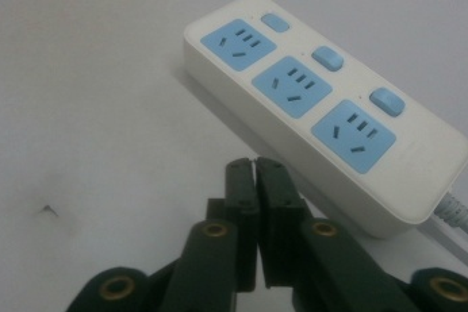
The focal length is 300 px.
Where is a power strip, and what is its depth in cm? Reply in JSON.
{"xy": [379, 154], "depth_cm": 14.5}
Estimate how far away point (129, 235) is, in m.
0.15
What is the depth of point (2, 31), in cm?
20.1
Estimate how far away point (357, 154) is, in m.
0.14
